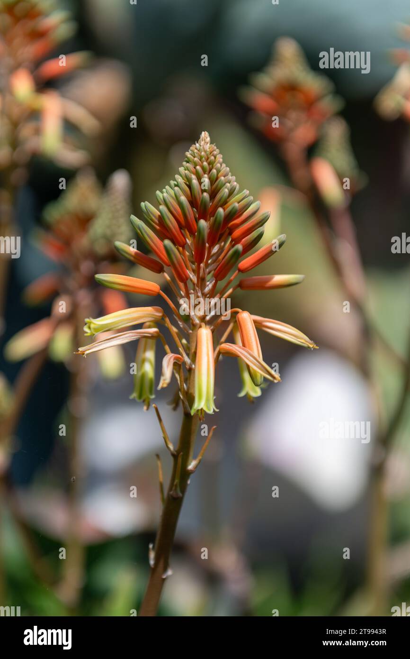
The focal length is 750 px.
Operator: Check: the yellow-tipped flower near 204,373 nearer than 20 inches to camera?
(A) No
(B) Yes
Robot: (B)
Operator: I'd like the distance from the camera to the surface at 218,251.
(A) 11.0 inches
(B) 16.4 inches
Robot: (A)
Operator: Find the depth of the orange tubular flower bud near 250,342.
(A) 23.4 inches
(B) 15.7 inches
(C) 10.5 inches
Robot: (C)
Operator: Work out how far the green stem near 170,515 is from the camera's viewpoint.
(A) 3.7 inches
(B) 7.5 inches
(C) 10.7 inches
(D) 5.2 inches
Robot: (C)
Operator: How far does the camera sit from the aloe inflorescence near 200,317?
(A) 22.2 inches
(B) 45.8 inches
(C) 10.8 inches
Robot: (C)
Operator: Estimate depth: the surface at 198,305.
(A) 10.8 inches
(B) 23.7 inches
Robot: (A)
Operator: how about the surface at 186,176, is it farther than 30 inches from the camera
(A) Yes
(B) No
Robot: (B)
